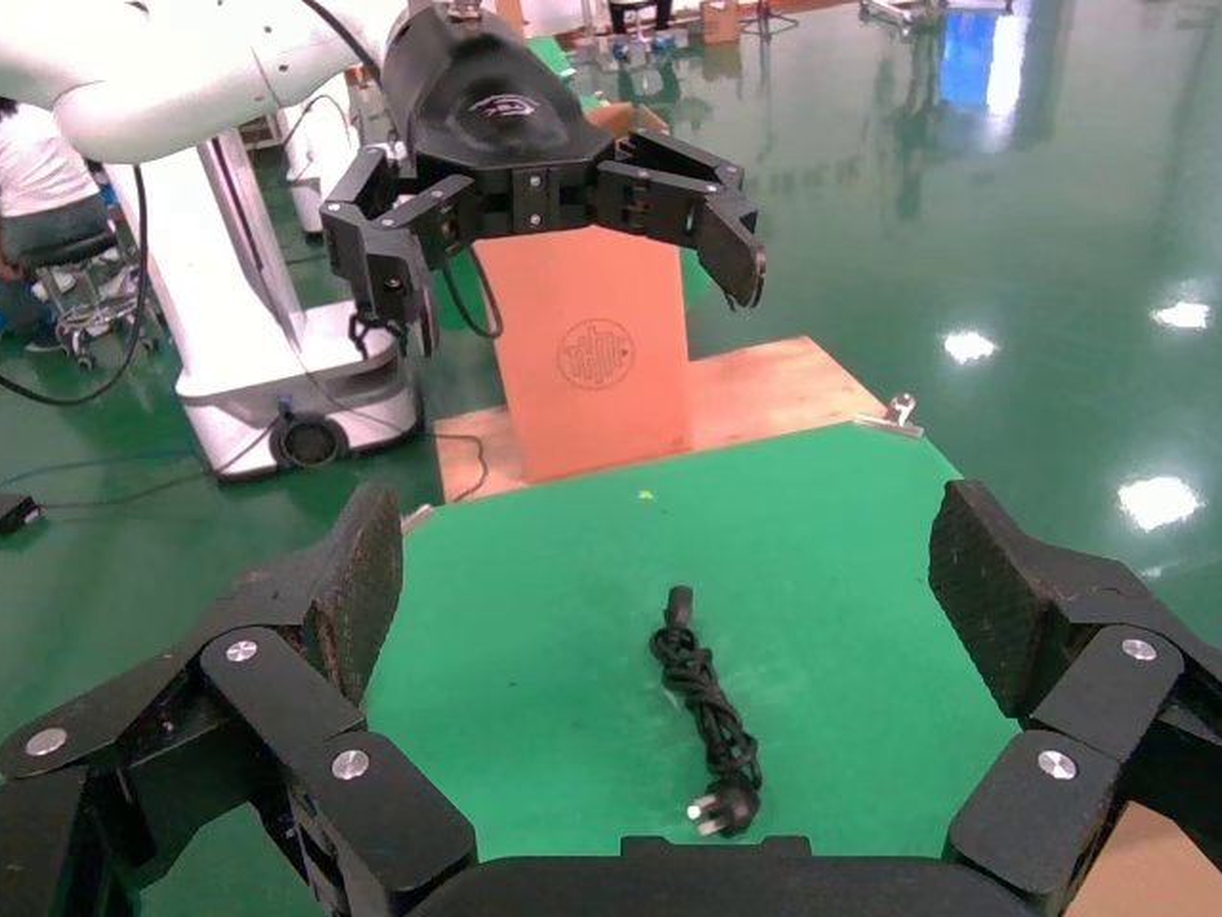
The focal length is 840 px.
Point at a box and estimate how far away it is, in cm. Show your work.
Position in the image: (587, 281)
Endpoints: (498, 363), (684, 327)
Apparent size = √((684 - 498)² + (363 - 327)²) = 189 px
Real size ≈ 38.6 cm
Distance = focal length · real size / apparent size = 840 · 38.6 / 189 = 171.6 cm
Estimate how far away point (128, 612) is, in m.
1.93
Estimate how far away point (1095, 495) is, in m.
1.67
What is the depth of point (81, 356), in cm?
297.6
